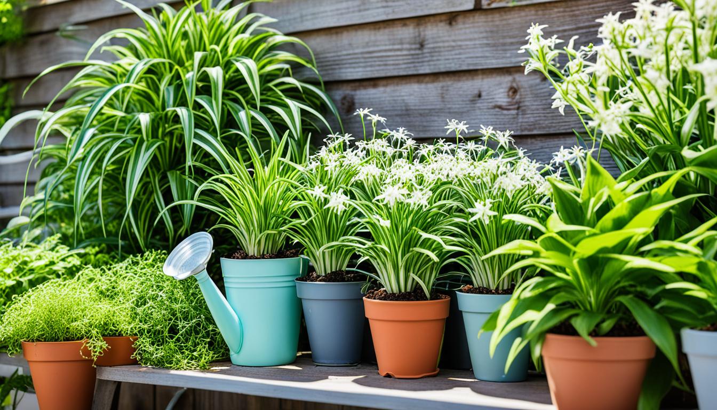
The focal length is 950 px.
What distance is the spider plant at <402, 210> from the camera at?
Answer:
141 cm.
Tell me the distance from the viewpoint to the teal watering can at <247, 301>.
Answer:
151 cm.
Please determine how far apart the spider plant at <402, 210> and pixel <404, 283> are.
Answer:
11 cm.
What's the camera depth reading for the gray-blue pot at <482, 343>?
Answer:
138 cm.
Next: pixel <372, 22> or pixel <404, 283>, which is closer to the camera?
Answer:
Pixel <404, 283>.
